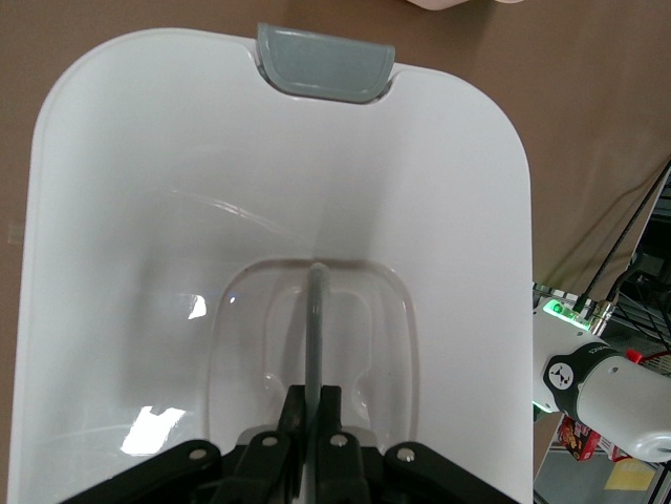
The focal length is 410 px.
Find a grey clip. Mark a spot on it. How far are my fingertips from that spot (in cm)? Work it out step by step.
Where the fingertips would meet: at (313, 410), depth ≈ 16.4 cm
Grey clip: at (326, 63), depth ≈ 16.8 cm
Ahead = object depth − fingertip depth = 16.8 − 16.4 = 0.4 cm
Right of the fingertips ≈ 0.5 cm
Down from the fingertips ≈ -14.2 cm
Straight-line distance = √(ahead² + right² + down²) = √(0.4² + 0.5² + (-14.2)²) = 14.2 cm
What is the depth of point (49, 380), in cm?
15.1
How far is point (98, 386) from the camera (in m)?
0.165
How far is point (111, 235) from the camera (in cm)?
16.7
